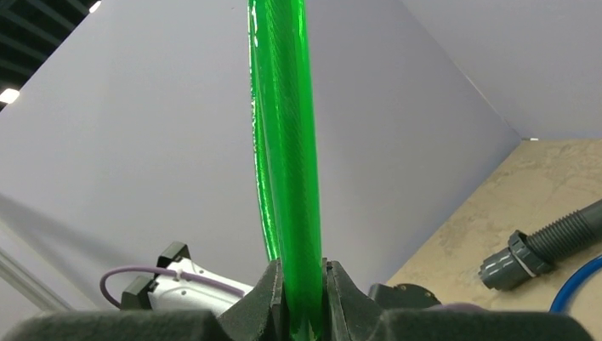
Please verify whether the lens is less than 50 inches from the surface at (555,144). Write 1 for yes and 0 for no.
Answer:
1
depth of the surface at (25,53)
Give it in inches. Reply in plain English.
Answer:
I'd say 99.9 inches.
Is the surface at (488,61) nearer to the point the photo was taken from than the surface at (525,2)? Write 1 for yes and 0 for no.
Answer:
0
